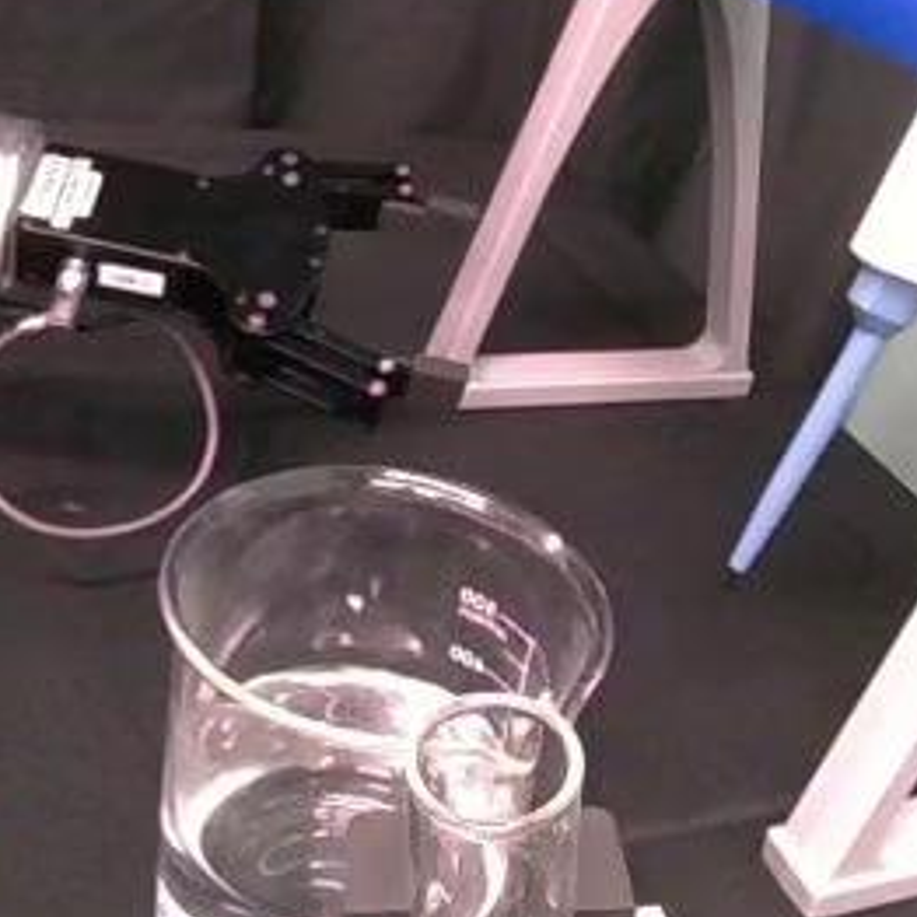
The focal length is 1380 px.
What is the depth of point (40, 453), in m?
0.54
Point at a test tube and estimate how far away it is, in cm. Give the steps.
Pixel: (495, 768)
Edges: (414, 913), (572, 913)
Size in the image = 572 - 414 = 158 px
True size ≈ 1.6 cm
Distance = focal length × true size / size in the image = 1380 × 1.6 / 158 = 14.0 cm
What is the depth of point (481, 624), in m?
0.33
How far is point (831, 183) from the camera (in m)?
1.00
